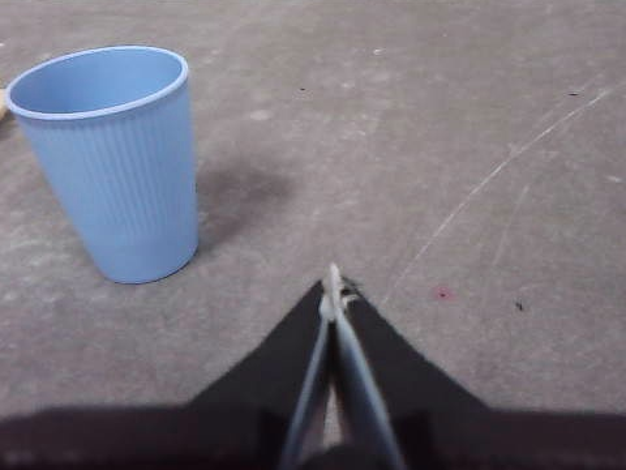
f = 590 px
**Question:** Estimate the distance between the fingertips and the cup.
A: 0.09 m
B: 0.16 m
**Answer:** B

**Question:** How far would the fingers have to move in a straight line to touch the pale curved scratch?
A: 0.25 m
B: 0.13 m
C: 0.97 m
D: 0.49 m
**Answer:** A

